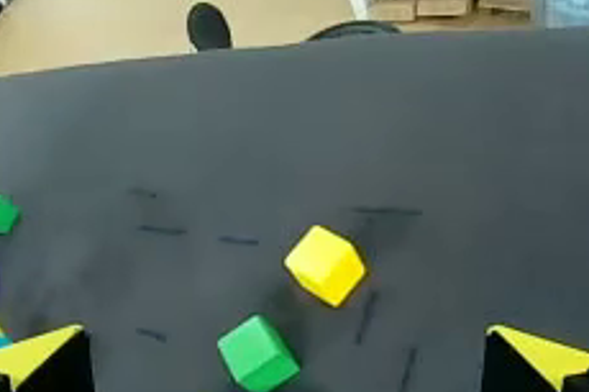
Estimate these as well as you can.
Input: If the yellow cube at 326,265 marks the destination, how far should the green cube at 257,357 travel left/right, up/down and forward/back as the camera sees it? (Unit: inches)
Output: 1.5 inches right / 1.8 inches up / 0.9 inches forward
Input: Is the width of the yellow cube at 326,265 too great for fingers that open to 3 inches? (Y/N)
Output: N
